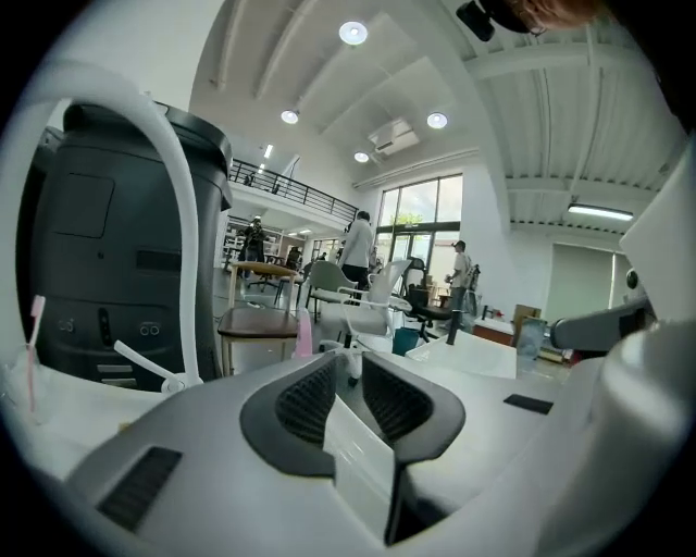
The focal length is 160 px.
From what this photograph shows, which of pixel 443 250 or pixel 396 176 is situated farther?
pixel 396 176

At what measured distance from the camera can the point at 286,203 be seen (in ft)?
16.48

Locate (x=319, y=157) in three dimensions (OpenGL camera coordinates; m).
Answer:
(-1.114, 4.447, -5.353)

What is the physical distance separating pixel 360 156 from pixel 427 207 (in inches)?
115.99

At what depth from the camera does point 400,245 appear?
563.2 cm

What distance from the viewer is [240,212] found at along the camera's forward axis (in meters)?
5.02

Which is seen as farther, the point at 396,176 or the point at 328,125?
the point at 396,176

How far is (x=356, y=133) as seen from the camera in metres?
4.68

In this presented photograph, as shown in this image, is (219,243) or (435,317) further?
(219,243)

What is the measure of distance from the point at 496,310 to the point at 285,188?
23.228 ft

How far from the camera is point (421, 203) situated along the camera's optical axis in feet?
16.81

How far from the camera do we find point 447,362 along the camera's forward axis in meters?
0.55

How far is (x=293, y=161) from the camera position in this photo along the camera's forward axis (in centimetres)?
496.6

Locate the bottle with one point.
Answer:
(302, 332)

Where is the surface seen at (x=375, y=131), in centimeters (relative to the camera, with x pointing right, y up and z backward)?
(84.7, 455.5, -416.3)

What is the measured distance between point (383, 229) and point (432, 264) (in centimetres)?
241.6

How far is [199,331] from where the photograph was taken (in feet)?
1.14

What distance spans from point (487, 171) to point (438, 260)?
2.94 metres
